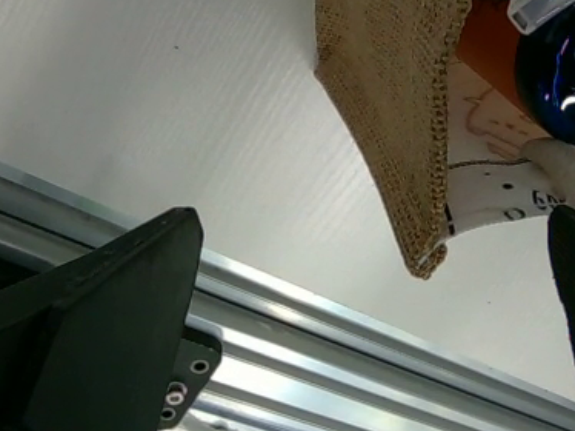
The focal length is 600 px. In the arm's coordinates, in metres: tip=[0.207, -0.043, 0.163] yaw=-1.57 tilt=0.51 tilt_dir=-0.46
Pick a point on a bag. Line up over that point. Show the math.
Bag: pixel (426, 151)
Where the gripper would land: (295, 59)
Error right in the image ≈ 0.014 m
Error up in the image ≈ 0.018 m (measured parallel to the ground, though from here the point appears below the landing spot)
Image right, in the arm's axes = (cos(yaw), sin(yaw)) = (cos(-1.57), sin(-1.57)) = (0.001, -1.000)
Image up, in the arm's axes = (-sin(yaw), cos(yaw)) = (1.000, 0.001)
Move = error right × image right + error up × image up = 0.014 × (0.001, -1.000) + 0.018 × (1.000, 0.001) = (0.018, -0.014) m
Goal = tip + move = (0.207, -0.043) + (0.018, -0.014) = (0.225, -0.057) m
Distance to move = √(0.018² + (-0.014)²) = 0.023 m
Lined up before the move (within 0.02 m)? 0.023 ≥ 0.02, so no
